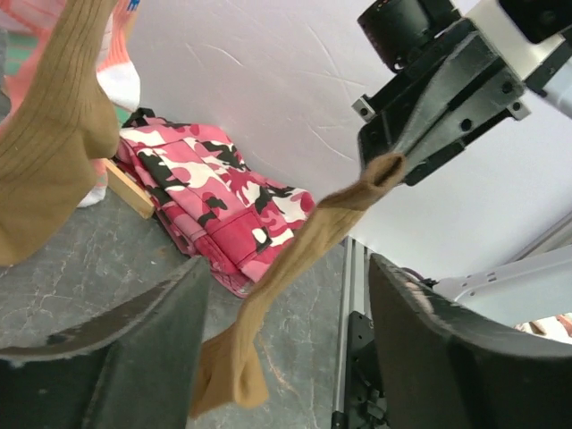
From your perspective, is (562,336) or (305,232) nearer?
(305,232)

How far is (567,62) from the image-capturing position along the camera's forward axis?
28.8 centimetres

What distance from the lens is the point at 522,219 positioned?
702 mm

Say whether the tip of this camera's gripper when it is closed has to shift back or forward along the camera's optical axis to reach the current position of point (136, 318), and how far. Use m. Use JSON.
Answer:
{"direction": "back", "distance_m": 0.062}

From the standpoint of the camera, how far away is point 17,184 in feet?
0.932

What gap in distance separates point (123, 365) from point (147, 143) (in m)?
0.499

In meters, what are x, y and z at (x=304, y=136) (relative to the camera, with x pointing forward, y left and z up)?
(0.688, -0.033, 0.139)

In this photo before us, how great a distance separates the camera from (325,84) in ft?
2.099

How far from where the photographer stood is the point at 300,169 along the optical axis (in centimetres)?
72.0

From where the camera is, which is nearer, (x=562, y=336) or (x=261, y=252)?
(x=261, y=252)

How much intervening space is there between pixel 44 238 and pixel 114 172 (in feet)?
0.622

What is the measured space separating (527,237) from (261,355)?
568 millimetres

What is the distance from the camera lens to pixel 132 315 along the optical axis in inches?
3.54

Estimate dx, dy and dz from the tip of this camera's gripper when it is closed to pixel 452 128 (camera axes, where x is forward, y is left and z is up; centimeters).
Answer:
(9.1, -10.4, 7.3)

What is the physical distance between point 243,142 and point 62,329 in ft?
1.481

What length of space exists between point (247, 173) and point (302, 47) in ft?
0.730

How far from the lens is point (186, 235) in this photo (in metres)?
0.478

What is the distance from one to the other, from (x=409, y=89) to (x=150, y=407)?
0.249 metres

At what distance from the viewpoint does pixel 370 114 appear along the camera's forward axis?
29.0cm

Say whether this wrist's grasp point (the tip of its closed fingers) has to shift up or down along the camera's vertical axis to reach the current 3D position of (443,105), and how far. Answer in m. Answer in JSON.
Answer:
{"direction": "up", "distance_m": 0.088}

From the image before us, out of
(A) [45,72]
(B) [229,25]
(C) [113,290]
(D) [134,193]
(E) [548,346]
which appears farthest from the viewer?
(B) [229,25]

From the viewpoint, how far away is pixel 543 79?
298mm

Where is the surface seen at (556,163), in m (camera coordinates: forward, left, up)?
(0.642, -0.459, 0.087)

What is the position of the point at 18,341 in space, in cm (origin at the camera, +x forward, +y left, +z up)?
(32.1, 22.2, -10.6)

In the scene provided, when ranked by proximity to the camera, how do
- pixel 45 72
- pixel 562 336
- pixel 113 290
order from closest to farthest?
1. pixel 45 72
2. pixel 113 290
3. pixel 562 336

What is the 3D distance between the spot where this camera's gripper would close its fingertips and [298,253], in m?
0.071

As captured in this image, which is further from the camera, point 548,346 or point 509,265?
point 509,265
